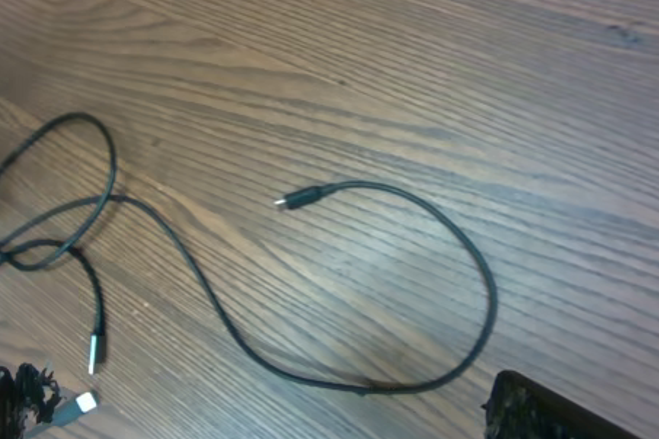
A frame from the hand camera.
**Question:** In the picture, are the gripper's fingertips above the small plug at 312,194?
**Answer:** no

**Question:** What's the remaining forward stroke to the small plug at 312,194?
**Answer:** around 0.225 metres

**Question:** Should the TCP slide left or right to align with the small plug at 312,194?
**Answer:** right

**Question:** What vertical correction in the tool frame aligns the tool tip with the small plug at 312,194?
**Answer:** 0.045 metres down

